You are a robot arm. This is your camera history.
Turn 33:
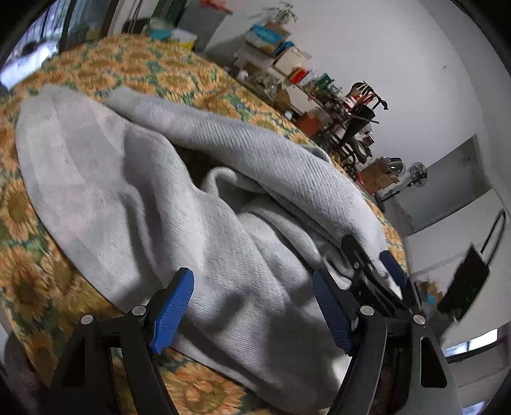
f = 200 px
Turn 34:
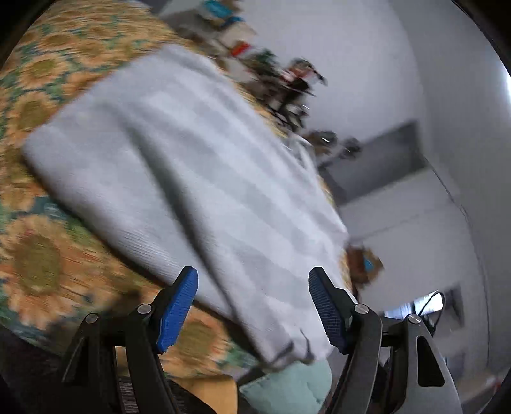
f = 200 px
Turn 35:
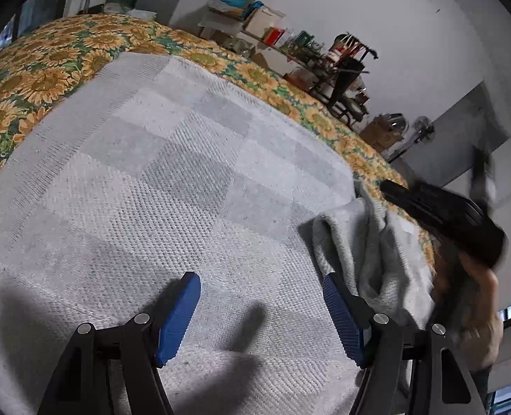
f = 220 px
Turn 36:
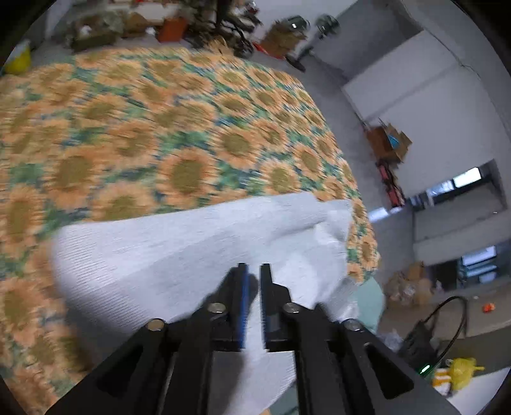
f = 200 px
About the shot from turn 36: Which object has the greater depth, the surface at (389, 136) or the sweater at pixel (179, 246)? The surface at (389, 136)
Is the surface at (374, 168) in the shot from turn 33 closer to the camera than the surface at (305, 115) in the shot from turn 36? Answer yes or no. No
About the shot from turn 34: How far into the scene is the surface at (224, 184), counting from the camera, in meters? 0.23 metres
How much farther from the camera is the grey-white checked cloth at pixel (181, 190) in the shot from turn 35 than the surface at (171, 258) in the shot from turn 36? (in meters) 0.02 metres
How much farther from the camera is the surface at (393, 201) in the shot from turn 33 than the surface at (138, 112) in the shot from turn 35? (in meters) 2.71 metres
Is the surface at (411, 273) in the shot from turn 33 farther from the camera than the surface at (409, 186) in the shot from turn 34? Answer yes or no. No
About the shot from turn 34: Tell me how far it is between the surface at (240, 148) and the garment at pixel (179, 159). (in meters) 0.14 metres
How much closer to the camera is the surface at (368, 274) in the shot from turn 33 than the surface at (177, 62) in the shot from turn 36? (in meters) 0.11 metres
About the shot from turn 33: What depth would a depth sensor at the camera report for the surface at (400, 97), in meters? 1.58 metres
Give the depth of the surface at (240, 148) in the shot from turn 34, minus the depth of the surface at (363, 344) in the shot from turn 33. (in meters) 0.25 metres
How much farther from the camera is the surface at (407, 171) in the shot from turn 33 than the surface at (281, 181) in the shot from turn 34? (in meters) 1.89 metres
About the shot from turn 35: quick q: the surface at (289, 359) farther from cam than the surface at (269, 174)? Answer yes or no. No
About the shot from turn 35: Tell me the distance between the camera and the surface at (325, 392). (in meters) 0.12 metres
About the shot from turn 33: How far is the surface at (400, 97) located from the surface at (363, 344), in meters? 2.74 metres
